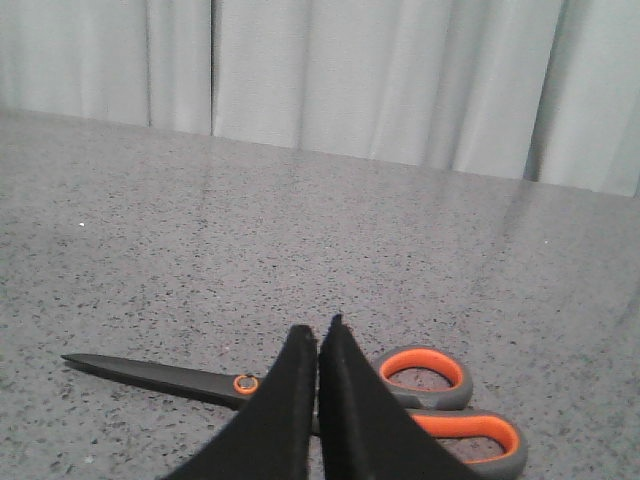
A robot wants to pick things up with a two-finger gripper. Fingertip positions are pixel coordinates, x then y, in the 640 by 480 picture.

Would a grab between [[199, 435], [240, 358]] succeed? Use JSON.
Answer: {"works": true}

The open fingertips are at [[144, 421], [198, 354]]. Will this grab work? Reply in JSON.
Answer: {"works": true}

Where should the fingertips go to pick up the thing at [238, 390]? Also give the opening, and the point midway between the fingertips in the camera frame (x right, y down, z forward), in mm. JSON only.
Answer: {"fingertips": [[137, 409], [169, 356]], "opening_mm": 33, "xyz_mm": [-72, 70, 214]}

